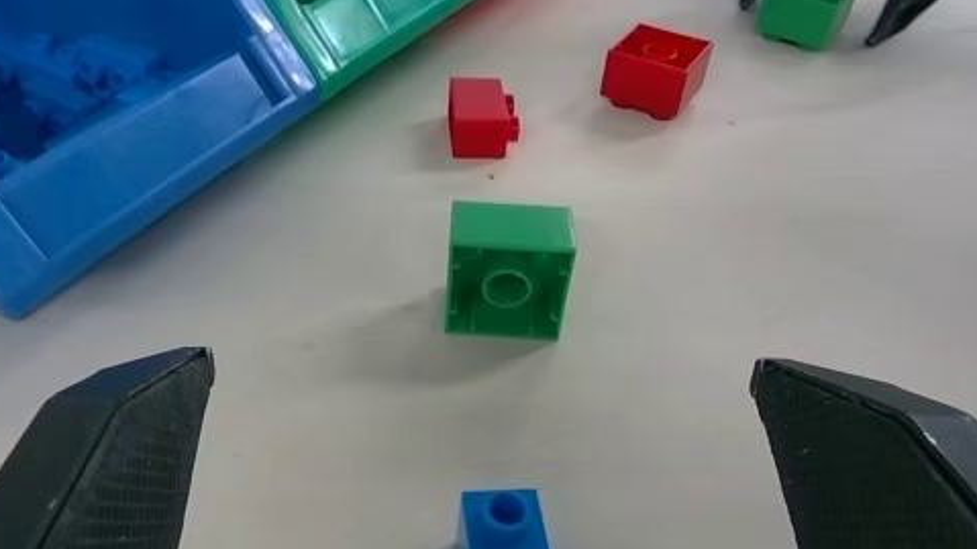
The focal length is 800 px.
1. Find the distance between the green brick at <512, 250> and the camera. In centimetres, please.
20.3 centimetres.
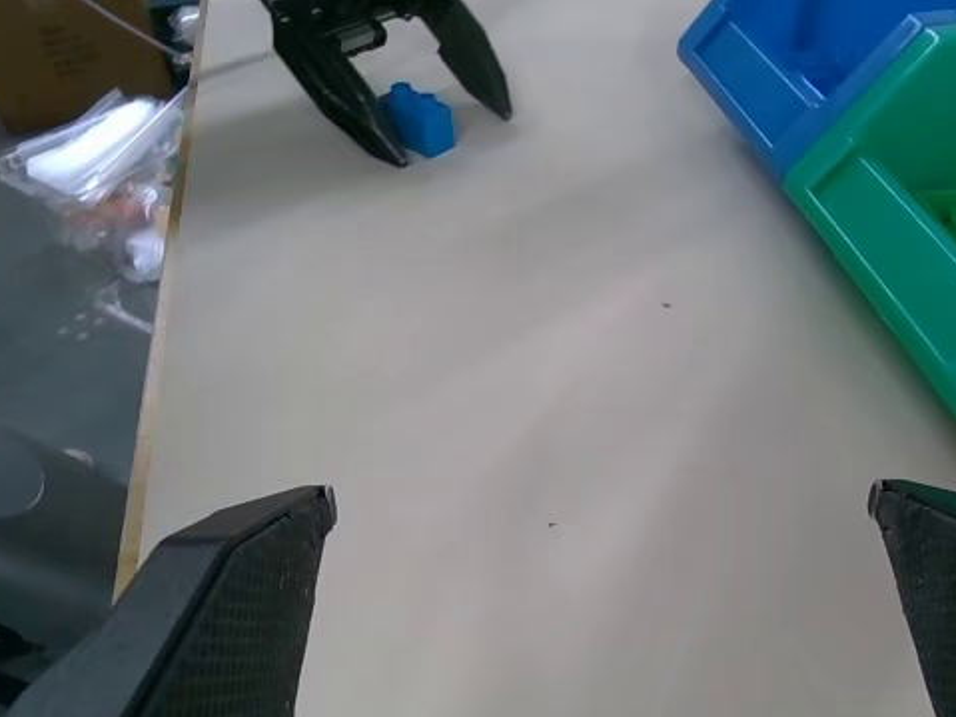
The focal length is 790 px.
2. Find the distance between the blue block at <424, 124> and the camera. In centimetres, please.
33.7 centimetres.
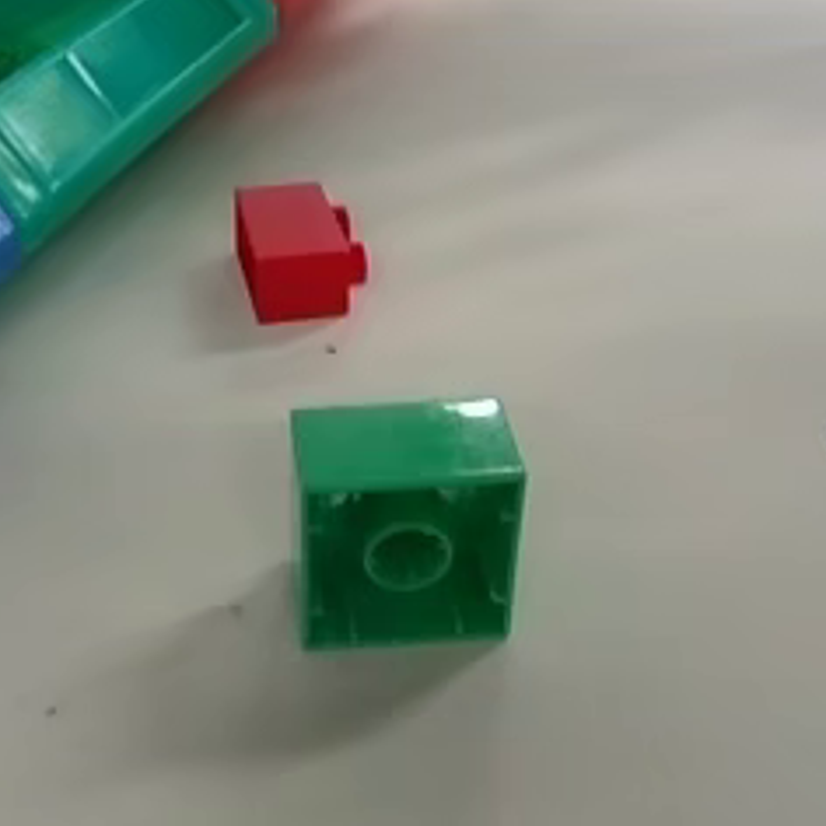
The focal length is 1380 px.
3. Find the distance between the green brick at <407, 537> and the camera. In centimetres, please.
20.0 centimetres.
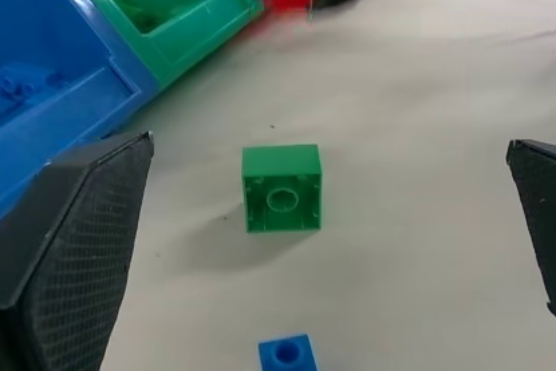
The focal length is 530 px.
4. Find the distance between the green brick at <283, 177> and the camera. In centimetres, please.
21.1 centimetres.
